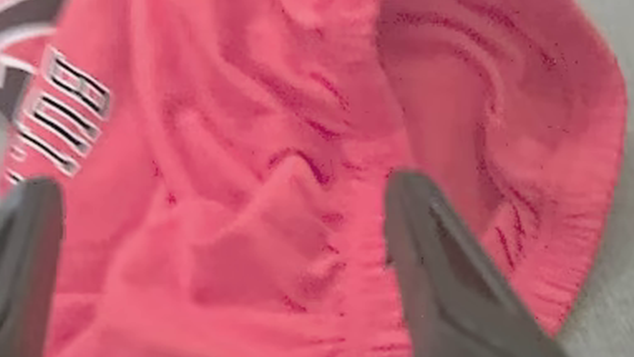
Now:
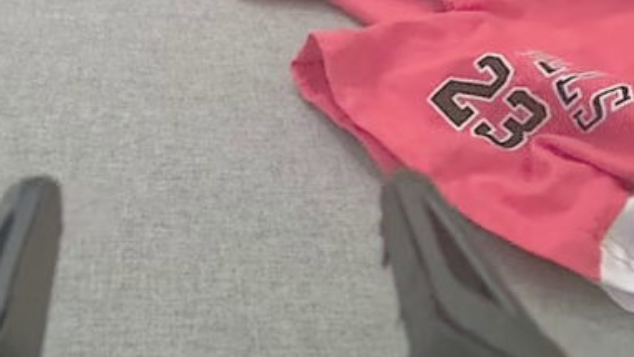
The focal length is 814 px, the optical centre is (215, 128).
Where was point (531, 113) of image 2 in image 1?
out of view
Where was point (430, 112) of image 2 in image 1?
out of view
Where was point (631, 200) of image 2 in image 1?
out of view
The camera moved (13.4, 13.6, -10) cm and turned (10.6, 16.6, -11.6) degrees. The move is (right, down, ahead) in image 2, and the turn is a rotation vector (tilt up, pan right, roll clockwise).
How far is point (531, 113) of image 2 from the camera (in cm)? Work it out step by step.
In image 1: out of view, so can't triangulate
Depth ≈ 28.2 cm
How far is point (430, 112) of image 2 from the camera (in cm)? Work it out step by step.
In image 1: out of view, so can't triangulate
Depth ≈ 29.4 cm
